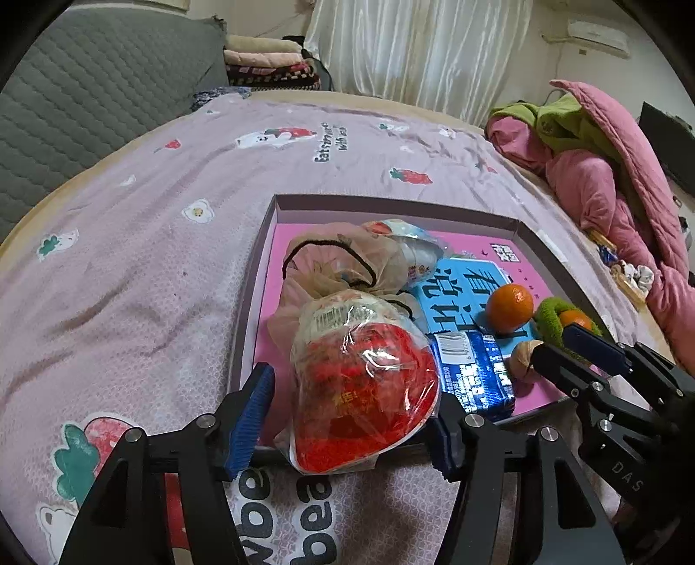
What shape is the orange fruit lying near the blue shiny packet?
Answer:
Round, like a ball
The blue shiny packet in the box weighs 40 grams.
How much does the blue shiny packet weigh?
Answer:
The blue shiny packet weighs 40 grams.
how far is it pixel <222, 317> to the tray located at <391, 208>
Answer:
It comes to 19.7cm.
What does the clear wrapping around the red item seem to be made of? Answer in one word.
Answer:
Plastic
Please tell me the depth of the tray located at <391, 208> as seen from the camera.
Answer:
It's 26.9cm away.
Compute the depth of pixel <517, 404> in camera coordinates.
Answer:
Estimated at 14.2cm.
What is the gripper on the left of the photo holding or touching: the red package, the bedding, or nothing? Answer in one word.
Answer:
Package
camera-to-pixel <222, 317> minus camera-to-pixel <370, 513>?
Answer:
7.3cm.
